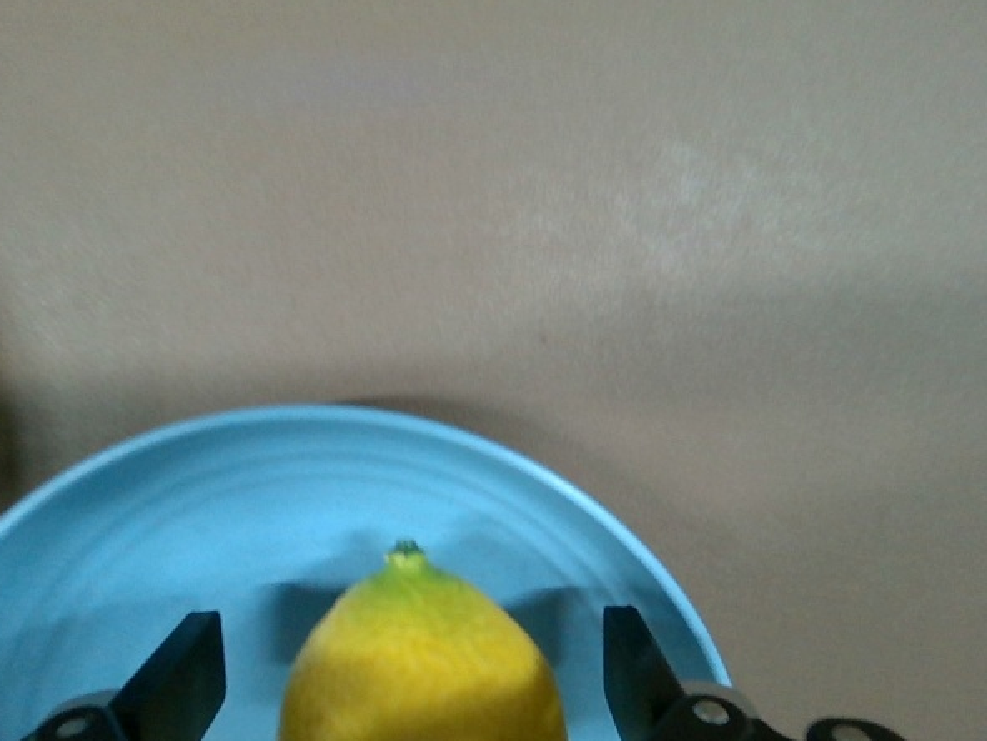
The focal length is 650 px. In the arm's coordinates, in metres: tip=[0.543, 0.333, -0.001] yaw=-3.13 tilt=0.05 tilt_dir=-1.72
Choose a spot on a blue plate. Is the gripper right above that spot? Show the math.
Blue plate: pixel (123, 548)
Spot straight below the gripper: (415, 616)
Gap right in the picture ≈ -0.069 m
Gap up in the picture ≈ 0.022 m
Picture right, in the arm's axes = (cos(yaw), sin(yaw)) = (cos(-3.13), sin(-3.13)) = (-1.000, -0.012)
Picture up, in the arm's axes = (-sin(yaw), cos(yaw)) = (0.012, -1.000)
Move = gap right · picture right + gap up · picture up = -0.069 · (-1.000, -0.012) + 0.022 · (0.012, -1.000) = (0.069, -0.021) m
Target = tip + move = (0.543, 0.333) + (0.069, -0.021) = (0.612, 0.312) m
Length of the move = √(0.069² + (-0.021)²) = 0.072 m
Lined up (within 0.02 m)? 0.072 ≥ 0.02, so no
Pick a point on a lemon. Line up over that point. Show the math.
Lemon: pixel (423, 670)
Spot straight below the gripper: (415, 616)
Gap right in the picture ≈ 0.004 m
Gap up in the picture ≈ 0.011 m (measured in the arm's xy plane; from this camera angle, the point appears below the landing spot)
Picture right, in the arm's axes = (cos(yaw), sin(yaw)) = (cos(-3.13), sin(-3.13)) = (-1.000, -0.012)
Picture up, in the arm's axes = (-sin(yaw), cos(yaw)) = (0.012, -1.000)
Move = gap right · picture right + gap up · picture up = 0.004 · (-1.000, -0.012) + 0.011 · (0.012, -1.000) = (-0.004, -0.011) m
Target = tip + move = (0.543, 0.333) + (-0.004, -0.011) = (0.539, 0.322) m
Length of the move = √((-0.004)² + (-0.011)²) = 0.012 m
Lined up already (within 0.02 m)? 0.012 < 0.02, so yes
